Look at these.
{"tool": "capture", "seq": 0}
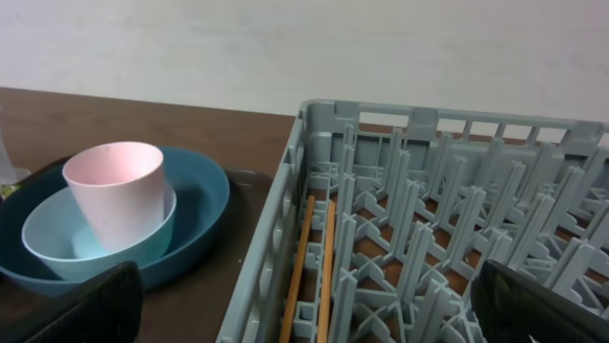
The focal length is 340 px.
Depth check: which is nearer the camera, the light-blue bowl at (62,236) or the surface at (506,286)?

The surface at (506,286)

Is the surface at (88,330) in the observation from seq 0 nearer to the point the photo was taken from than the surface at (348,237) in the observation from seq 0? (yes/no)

Yes

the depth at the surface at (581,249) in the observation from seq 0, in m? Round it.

0.23 m

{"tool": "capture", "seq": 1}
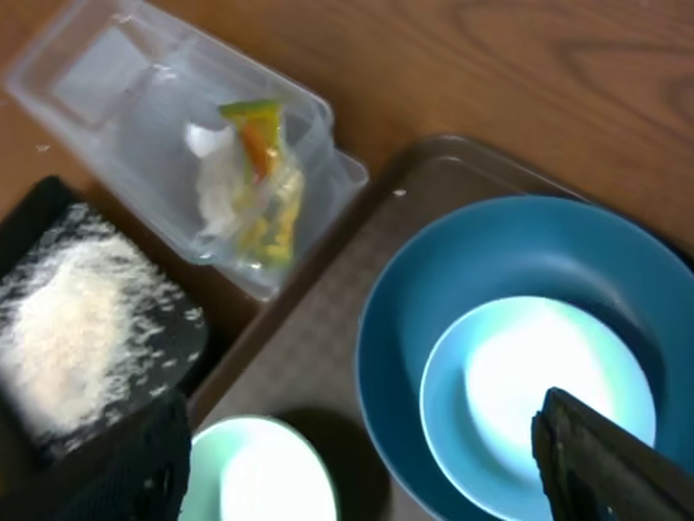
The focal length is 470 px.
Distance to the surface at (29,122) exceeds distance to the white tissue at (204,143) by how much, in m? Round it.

0.14 m

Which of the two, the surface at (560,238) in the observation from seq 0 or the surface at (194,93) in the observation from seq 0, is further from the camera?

The surface at (194,93) in the observation from seq 0

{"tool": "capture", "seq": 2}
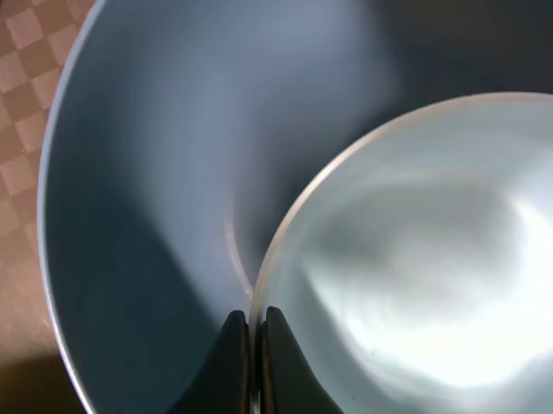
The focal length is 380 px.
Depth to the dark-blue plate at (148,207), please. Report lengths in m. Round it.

0.11 m

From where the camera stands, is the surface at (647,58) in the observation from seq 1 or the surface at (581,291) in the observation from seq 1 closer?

The surface at (581,291) in the observation from seq 1

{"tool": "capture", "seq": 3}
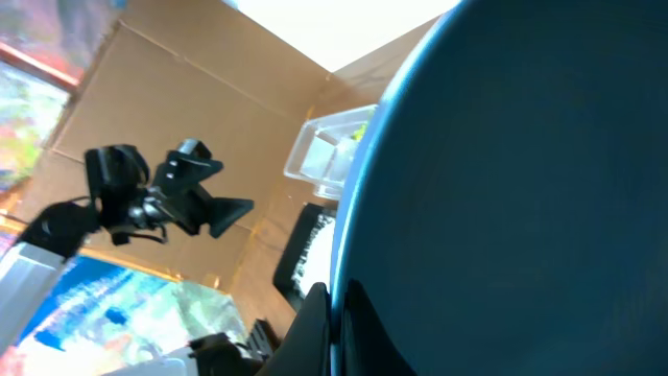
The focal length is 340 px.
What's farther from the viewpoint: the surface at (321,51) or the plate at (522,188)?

The surface at (321,51)

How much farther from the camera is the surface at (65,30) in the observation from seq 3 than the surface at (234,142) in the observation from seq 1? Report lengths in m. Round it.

0.49 m

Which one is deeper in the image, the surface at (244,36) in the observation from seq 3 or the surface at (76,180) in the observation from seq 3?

The surface at (244,36) in the observation from seq 3

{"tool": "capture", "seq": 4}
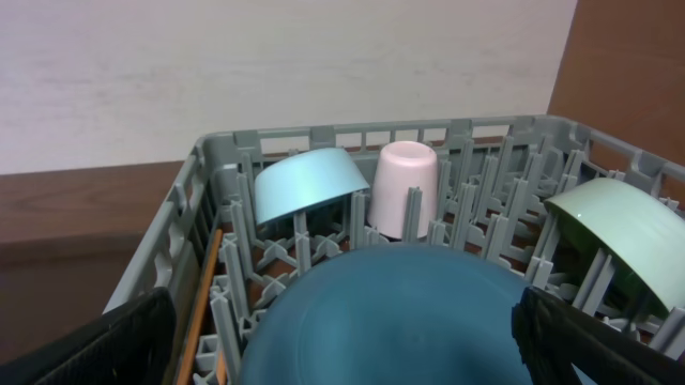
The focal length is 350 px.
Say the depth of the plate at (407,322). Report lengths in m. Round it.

0.17 m

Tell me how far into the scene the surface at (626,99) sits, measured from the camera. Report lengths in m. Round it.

0.52 m

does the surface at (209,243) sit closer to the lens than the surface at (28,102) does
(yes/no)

Yes

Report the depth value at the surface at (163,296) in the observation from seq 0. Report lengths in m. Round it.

0.28 m

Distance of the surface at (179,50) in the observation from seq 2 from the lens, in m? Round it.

0.11 m

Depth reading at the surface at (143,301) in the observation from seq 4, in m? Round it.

0.08 m

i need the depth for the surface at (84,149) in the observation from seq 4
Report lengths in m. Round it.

0.55 m

